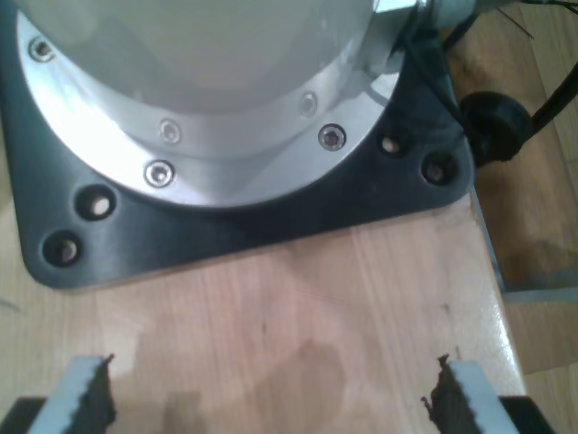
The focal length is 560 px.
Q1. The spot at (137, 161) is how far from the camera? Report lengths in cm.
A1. 17.0

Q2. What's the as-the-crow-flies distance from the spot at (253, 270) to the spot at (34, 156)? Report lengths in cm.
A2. 7.8

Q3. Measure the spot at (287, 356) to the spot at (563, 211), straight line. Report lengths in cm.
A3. 86.4

